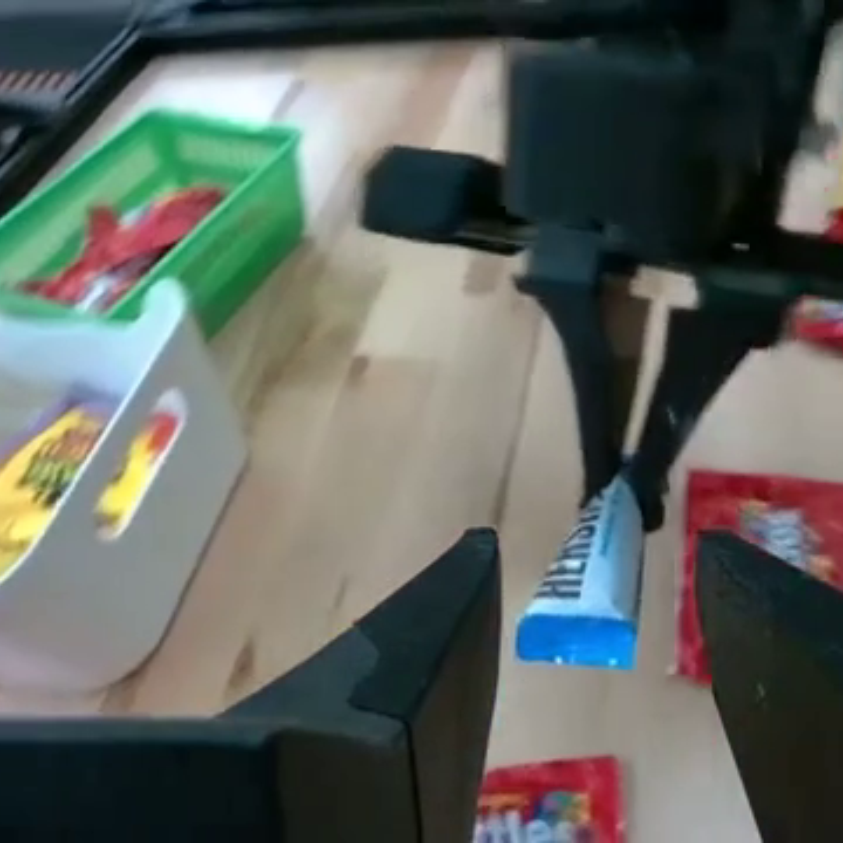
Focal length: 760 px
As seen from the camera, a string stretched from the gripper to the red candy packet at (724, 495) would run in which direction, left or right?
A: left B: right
B
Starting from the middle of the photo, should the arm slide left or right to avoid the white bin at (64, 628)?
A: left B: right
B
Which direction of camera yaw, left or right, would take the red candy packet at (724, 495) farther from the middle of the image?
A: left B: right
A
